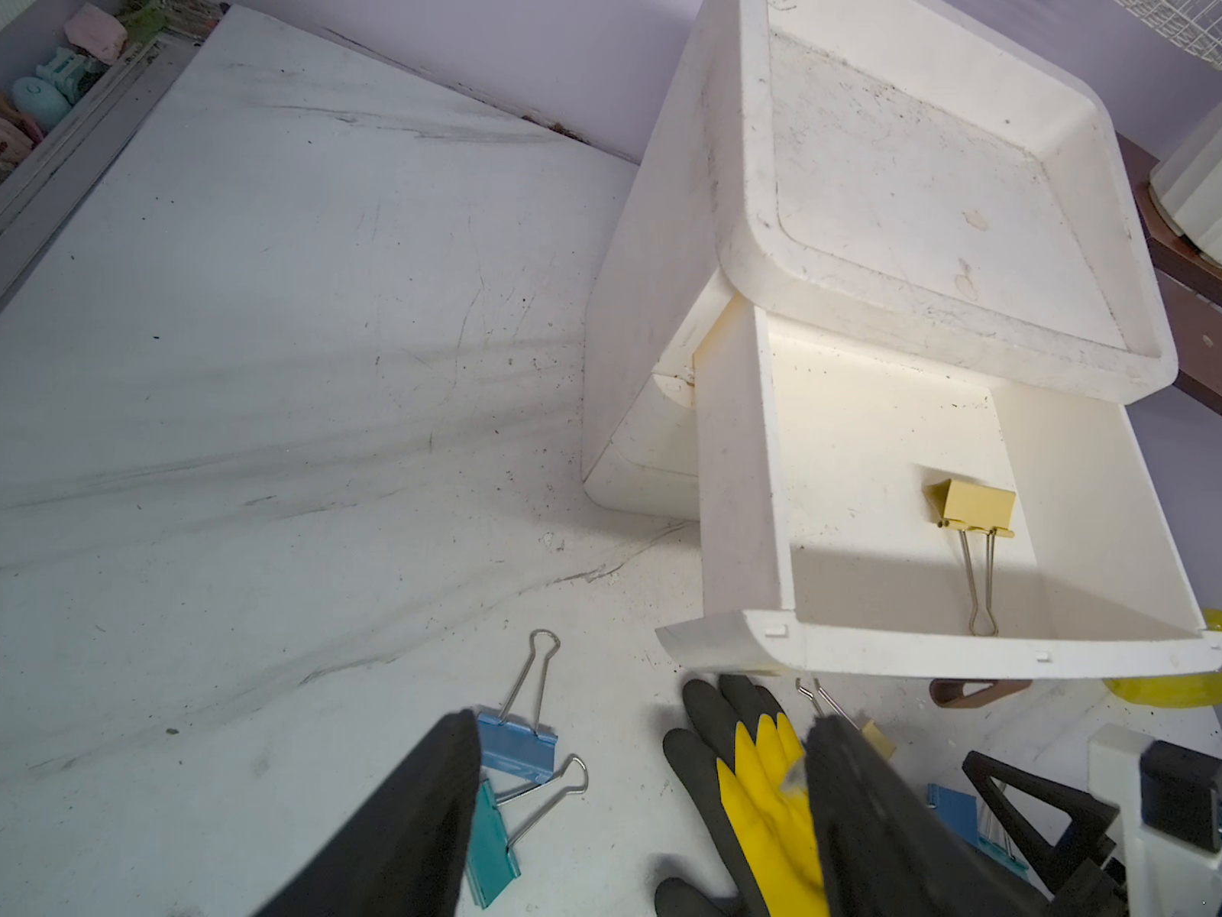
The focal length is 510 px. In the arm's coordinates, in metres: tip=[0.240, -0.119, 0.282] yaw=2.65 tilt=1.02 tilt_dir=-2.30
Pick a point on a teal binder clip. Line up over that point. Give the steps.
Teal binder clip: pixel (492, 867)
Spot straight below the gripper: (493, 753)
Offset right in the image ≈ 0.007 m
Offset up in the image ≈ -0.052 m
Image right, in the arm's axes = (cos(yaw), sin(yaw)) = (cos(2.65), sin(2.65)) = (-0.882, 0.472)
Image up, in the arm's axes = (-sin(yaw), cos(yaw)) = (-0.472, -0.882)
Move = offset right × image right + offset up × image up = 0.007 × (-0.882, 0.472) + (-0.052) × (-0.472, -0.882) = (0.018, 0.049) m
Target = tip + move = (0.240, -0.119) + (0.018, 0.049) = (0.258, -0.070) m
Distance to move = √(0.018² + 0.049²) = 0.052 m
Lined up to begin with (within 0.02 m)? 0.052 ≥ 0.02, so no
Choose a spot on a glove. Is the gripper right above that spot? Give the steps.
Glove: pixel (732, 759)
Spot straight below the gripper: (493, 753)
Offset right in the image ≈ 0.153 m
Offset up in the image ≈ -0.003 m
Image right, in the arm's axes = (cos(yaw), sin(yaw)) = (cos(2.65), sin(2.65)) = (-0.882, 0.472)
Image up, in the arm's axes = (-sin(yaw), cos(yaw)) = (-0.472, -0.882)
Move = offset right × image right + offset up × image up = 0.153 × (-0.882, 0.472) + (-0.003) × (-0.472, -0.882) = (-0.134, 0.075) m
Target = tip + move = (0.240, -0.119) + (-0.134, 0.075) = (0.106, -0.044) m
Distance to move = √((-0.134)² + 0.075²) = 0.154 m
Lined up (within 0.02 m)? 0.154 ≥ 0.02, so no
